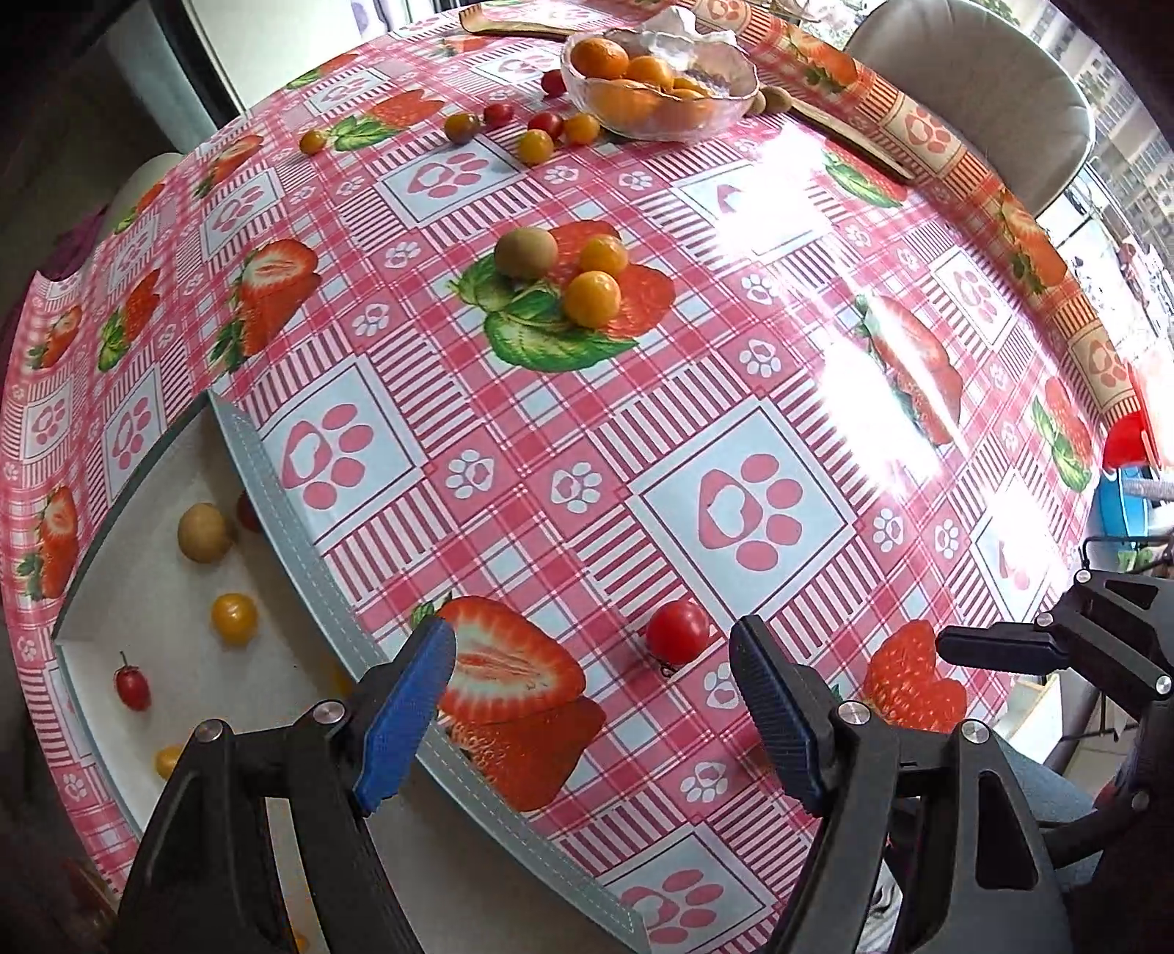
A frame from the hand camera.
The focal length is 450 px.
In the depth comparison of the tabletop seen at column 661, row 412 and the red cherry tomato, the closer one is the red cherry tomato.
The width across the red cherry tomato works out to 2.3 cm.
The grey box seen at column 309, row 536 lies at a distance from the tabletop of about 15.2 cm.
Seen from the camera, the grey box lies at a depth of 15.9 cm.
